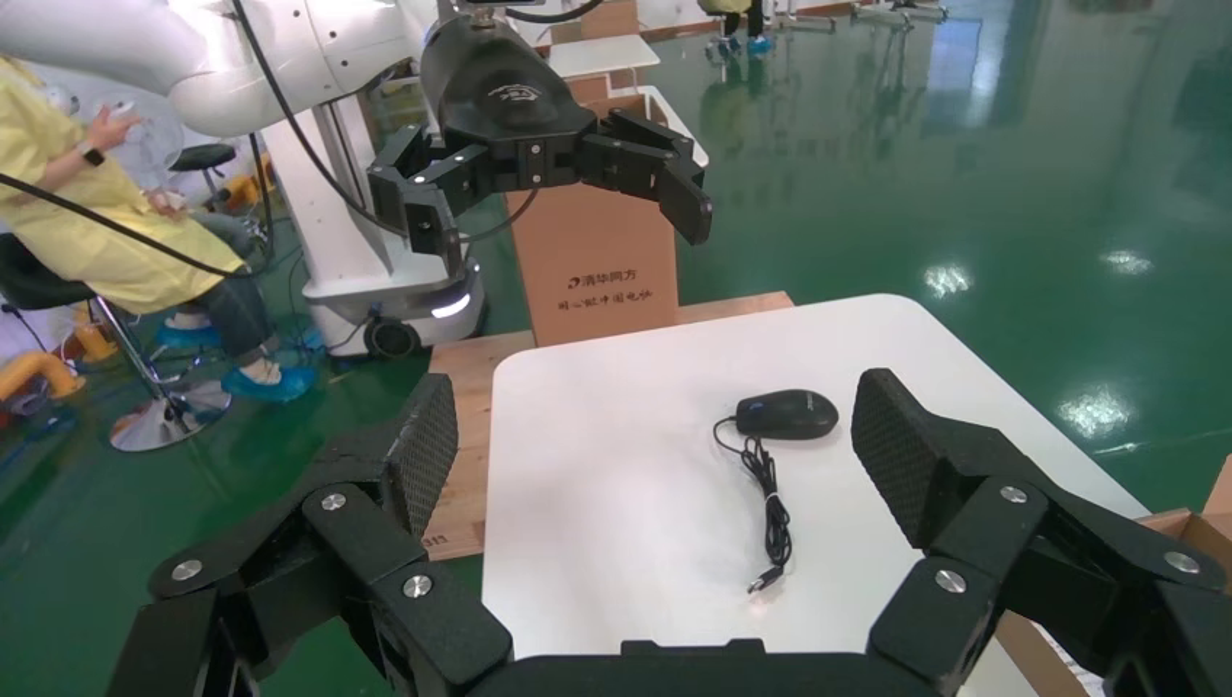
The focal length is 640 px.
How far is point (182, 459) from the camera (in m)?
2.074
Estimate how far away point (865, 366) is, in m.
0.759
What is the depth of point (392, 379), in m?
2.378
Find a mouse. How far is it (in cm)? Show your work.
Pixel: (793, 414)
Edges: (735, 414), (837, 414)
Size in pixels = 837 - 735 = 102 px
Physical size ≈ 10.7 cm
Distance = focal length × physical size / size in pixels = 640 × 10.7 / 102 = 67.1 cm
